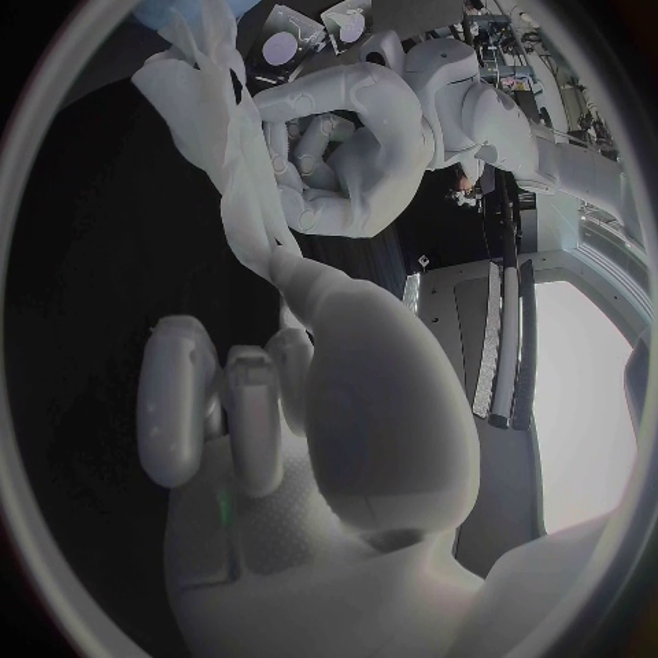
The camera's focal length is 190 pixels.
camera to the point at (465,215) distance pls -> 173.5 centimetres.
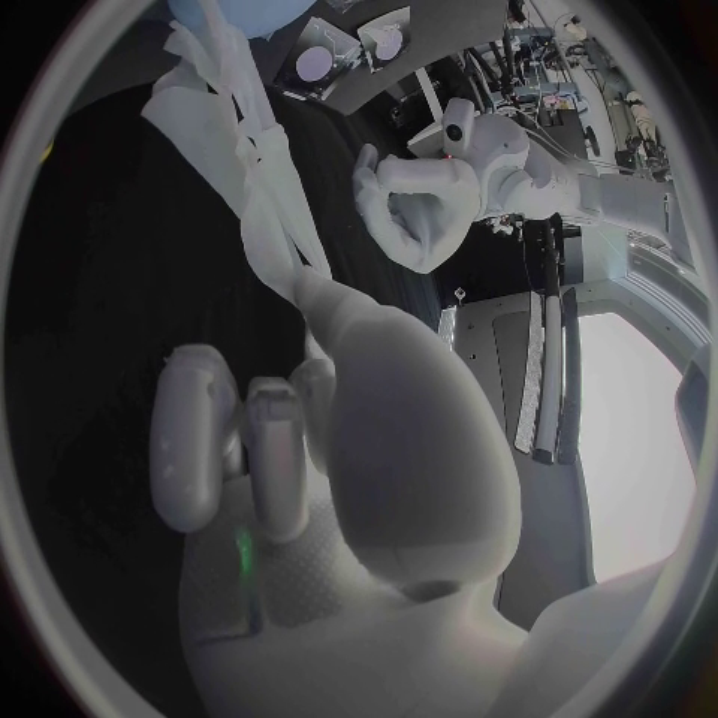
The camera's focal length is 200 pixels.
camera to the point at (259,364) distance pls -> 55.8 centimetres.
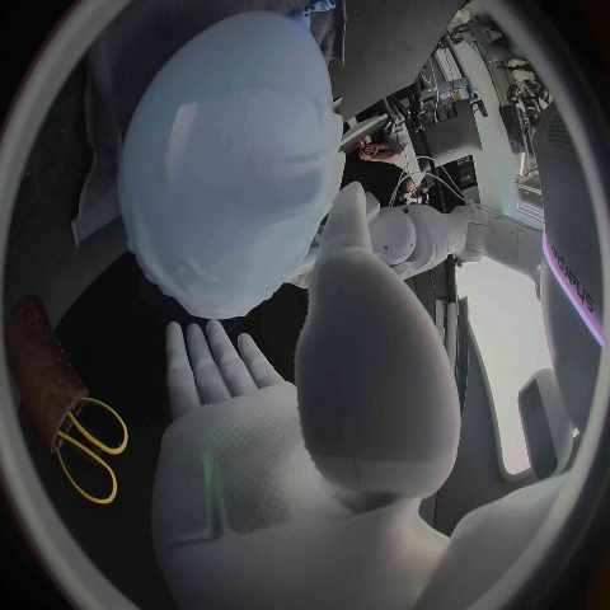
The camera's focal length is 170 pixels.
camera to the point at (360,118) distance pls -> 112.4 centimetres.
